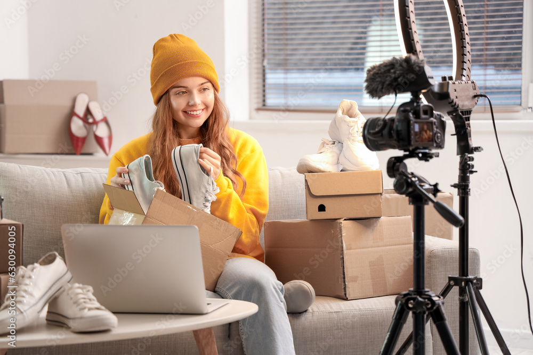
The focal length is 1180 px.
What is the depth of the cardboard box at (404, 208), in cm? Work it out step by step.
Opposite edges: (381, 203), (453, 207)
Physical size across the view ≈ 30.3 cm
Apparent size = √((453 − 381)² + (207 − 203)²) = 72 px
Depth = focal length × physical size / apparent size = 1180 × 30.3 / 72 = 496.6 cm
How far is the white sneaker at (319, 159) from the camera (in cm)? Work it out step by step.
Opposite edges: (296, 167), (342, 167)
Physical size across the view ≈ 18.1 cm
Apparent size = 342 − 296 = 46 px
Depth = focal length × physical size / apparent size = 1180 × 18.1 / 46 = 464.3 cm
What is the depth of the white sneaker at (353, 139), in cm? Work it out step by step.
Opposite edges: (342, 99), (365, 170)
Physical size across the view ≈ 29.4 cm
Apparent size = √((365 − 342)² + (170 − 99)²) = 75 px
Depth = focal length × physical size / apparent size = 1180 × 29.4 / 75 = 462.6 cm
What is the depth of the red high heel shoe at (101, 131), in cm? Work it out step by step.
Opposite edges: (94, 100), (107, 155)
Physical size across the view ≈ 27.9 cm
Apparent size = √((107 − 94)² + (155 − 100)²) = 57 px
Depth = focal length × physical size / apparent size = 1180 × 27.9 / 57 = 577.6 cm
